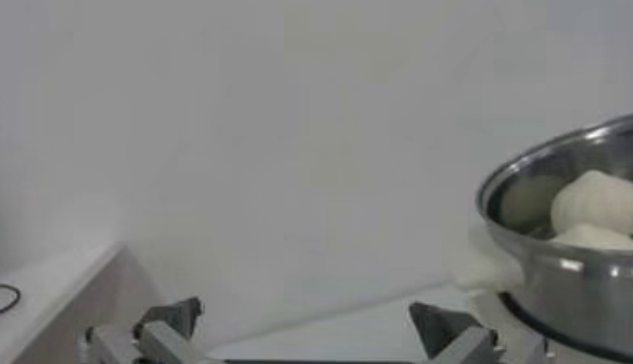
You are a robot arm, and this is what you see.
Measured in 3D, the distance from the spot at pixel (305, 92) to the side desk at (5, 333) is 44.8 cm.
The distance between the lens and the side desk at (5, 333) is 53.5 cm.
The distance from the camera to the spot at pixel (59, 333) comes out to 81.9 cm.
The depth of the spot at pixel (327, 195) is 75.0 cm.
The spot at pixel (235, 223) lies at roughly 76.5 cm from the camera.
